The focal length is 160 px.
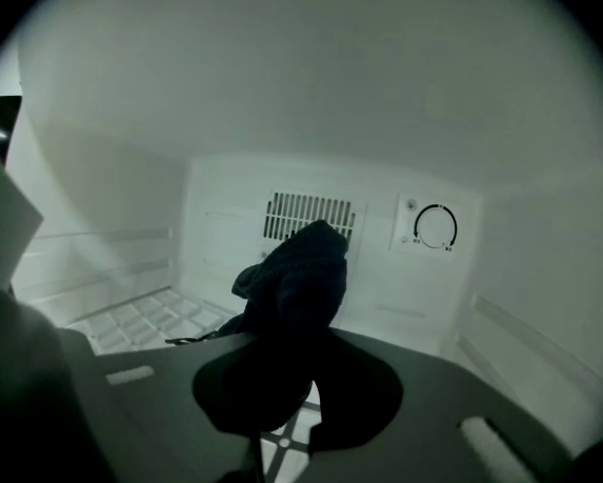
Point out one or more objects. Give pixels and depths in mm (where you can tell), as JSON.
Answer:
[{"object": "dark cloth", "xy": [294, 277], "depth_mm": 90}, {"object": "wire shelf", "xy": [153, 320]}]

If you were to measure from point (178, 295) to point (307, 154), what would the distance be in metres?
0.233

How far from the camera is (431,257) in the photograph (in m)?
0.121

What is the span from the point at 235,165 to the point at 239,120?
0.070 meters

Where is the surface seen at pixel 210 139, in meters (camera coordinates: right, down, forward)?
(-0.088, -0.100, 0.129)

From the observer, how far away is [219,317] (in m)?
0.160

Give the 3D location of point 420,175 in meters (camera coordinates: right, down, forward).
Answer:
(0.103, -0.059, 0.115)

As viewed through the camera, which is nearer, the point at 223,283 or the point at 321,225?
the point at 321,225

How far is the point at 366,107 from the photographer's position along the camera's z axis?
68 mm

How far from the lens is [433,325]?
123 millimetres

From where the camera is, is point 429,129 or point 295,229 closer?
point 429,129

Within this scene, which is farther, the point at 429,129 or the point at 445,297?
the point at 445,297

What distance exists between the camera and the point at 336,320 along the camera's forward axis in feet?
0.480

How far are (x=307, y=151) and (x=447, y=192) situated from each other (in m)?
0.133

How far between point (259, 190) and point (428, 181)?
6.35 inches

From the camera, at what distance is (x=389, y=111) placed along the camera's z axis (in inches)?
2.56

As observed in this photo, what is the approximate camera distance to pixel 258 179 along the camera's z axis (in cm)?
15.6

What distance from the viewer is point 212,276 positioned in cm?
18.2
